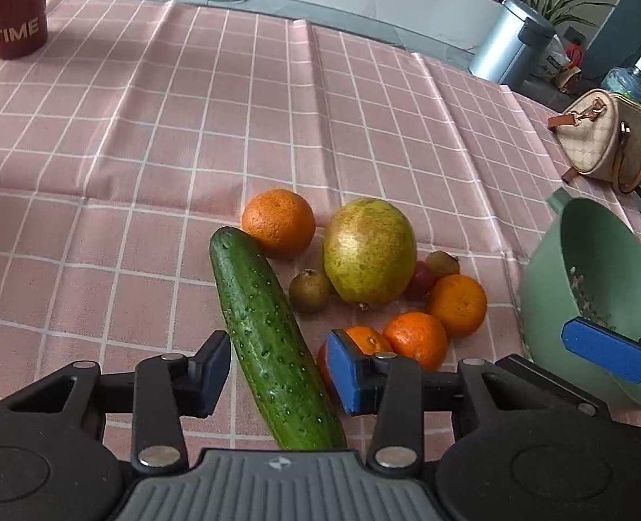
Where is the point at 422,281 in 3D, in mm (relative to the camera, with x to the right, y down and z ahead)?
(69, 15, 268)

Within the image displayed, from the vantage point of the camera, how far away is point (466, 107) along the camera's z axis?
0.470 m

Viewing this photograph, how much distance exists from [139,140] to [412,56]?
0.403 meters

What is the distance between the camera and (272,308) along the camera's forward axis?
209 mm

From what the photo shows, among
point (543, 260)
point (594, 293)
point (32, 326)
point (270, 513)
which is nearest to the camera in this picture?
point (270, 513)

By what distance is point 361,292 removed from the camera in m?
0.232

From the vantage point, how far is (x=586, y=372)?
218 mm

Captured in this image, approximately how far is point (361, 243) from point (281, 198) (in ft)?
0.194

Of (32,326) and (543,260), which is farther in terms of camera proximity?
(543,260)

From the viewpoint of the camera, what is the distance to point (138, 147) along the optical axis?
275mm

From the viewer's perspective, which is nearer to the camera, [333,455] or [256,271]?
[333,455]

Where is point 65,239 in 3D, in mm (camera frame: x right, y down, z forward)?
(-162, -12, 221)

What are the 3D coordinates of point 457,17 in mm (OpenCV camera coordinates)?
(644, -1072, 1494)

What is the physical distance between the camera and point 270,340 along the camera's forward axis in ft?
0.657

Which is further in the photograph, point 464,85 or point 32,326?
point 464,85

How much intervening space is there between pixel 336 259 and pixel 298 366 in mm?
68

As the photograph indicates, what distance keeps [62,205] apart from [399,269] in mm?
224

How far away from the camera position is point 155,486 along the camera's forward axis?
0.167 ft

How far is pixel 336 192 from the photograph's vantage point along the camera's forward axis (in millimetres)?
311

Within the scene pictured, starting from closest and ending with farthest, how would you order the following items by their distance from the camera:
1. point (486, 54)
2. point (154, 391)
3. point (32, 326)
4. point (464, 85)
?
point (154, 391)
point (32, 326)
point (464, 85)
point (486, 54)

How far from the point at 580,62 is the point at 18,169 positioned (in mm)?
2611

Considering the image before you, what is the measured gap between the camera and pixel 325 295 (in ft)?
0.795

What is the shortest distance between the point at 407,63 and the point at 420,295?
1.164ft
